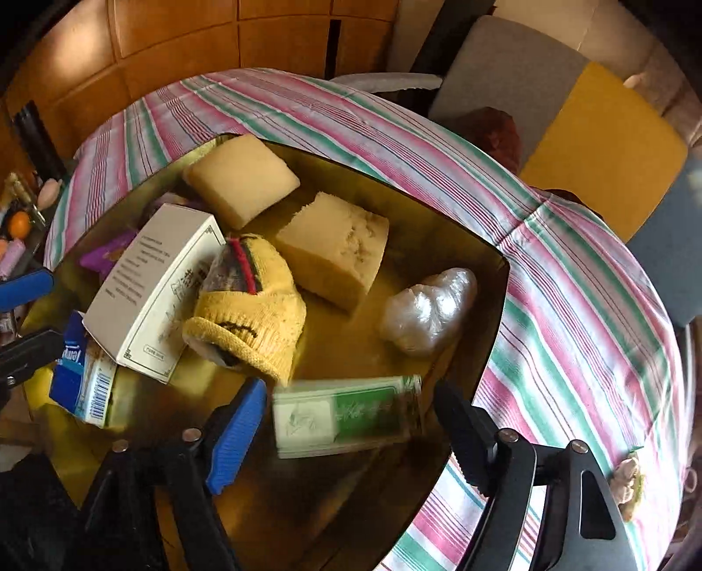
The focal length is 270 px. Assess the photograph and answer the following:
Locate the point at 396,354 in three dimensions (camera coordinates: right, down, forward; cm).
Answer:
(3.0, 3.0, 16.8)

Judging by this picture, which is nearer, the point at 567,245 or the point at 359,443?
the point at 359,443

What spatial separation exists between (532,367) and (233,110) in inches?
20.74

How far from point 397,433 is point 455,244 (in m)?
0.12

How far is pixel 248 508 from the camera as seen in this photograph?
0.381 feet

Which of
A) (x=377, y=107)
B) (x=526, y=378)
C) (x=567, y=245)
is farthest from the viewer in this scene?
(x=377, y=107)

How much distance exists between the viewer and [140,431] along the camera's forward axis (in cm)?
12.5

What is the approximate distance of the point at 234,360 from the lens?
123 millimetres

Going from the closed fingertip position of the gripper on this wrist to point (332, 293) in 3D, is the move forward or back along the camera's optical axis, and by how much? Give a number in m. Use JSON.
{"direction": "forward", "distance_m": 0.033}

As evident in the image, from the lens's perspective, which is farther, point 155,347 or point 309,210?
point 309,210

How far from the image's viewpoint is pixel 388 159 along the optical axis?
0.27 meters

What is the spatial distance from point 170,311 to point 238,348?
5.3cm

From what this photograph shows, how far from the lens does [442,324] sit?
0.14 metres

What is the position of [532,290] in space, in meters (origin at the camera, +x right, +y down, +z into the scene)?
(0.171, -0.015, 0.210)

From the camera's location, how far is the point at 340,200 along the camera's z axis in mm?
179

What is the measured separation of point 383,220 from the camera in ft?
0.60

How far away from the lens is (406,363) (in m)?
0.17

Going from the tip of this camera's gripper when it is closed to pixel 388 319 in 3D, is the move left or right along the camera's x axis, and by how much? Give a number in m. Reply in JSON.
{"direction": "right", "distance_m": 0.021}

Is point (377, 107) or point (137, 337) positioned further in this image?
point (377, 107)

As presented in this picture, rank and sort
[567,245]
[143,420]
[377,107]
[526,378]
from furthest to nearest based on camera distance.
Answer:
[377,107] > [567,245] > [526,378] > [143,420]

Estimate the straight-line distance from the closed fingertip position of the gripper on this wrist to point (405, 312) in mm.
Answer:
46

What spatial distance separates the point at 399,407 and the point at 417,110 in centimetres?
100.5

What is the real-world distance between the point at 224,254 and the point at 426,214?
0.13 metres

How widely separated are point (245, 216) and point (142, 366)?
0.12 meters

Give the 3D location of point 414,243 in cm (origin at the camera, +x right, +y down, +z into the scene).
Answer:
(4.7, -4.6, 18.8)

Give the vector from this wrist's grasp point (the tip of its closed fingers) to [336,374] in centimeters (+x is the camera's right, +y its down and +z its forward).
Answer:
(-0.9, 0.5, 3.1)

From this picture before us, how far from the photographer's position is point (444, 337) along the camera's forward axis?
0.14m
